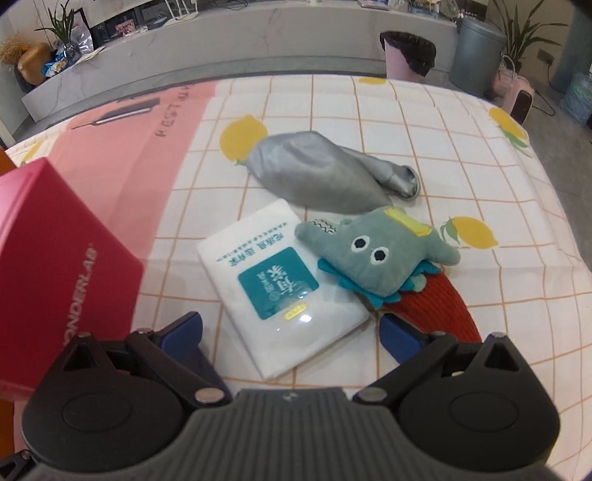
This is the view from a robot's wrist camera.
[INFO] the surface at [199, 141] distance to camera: 24.6 cm.
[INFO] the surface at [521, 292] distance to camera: 15.0 cm.
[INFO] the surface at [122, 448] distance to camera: 3.8 cm.
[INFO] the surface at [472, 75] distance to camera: 92.0 cm.
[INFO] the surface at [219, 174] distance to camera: 22.3 cm.
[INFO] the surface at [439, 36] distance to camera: 92.8 cm.
